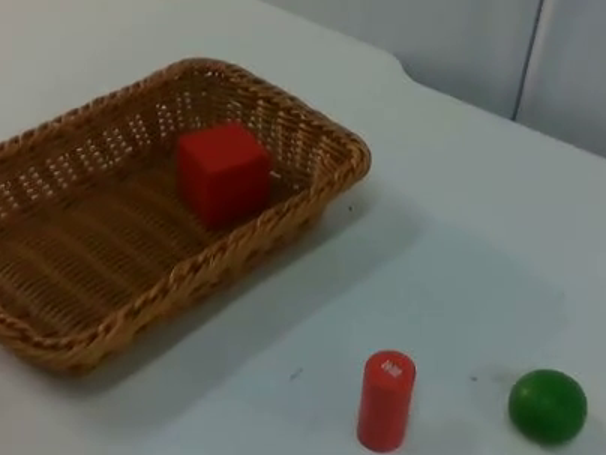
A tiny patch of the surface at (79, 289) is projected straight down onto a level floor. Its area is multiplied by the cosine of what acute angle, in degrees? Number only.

1

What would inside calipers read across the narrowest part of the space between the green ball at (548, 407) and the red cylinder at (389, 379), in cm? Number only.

6

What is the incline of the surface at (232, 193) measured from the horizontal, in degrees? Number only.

89

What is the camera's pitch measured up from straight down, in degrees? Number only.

51

